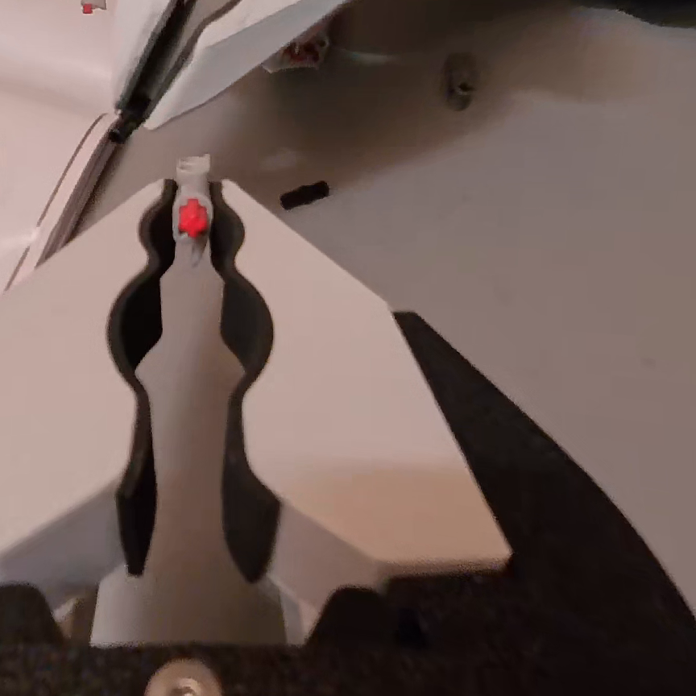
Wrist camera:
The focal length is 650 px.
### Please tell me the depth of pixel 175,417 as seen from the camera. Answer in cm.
18.1 centimetres or so.

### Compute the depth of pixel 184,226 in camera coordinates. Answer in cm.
About 12.1 centimetres.

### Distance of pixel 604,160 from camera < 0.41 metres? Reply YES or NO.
YES

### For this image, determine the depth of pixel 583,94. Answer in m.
Roughly 0.261 metres from the viewpoint.

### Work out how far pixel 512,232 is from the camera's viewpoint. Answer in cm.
Around 23.0 centimetres.

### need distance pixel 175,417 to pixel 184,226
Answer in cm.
About 7.6 centimetres apart.

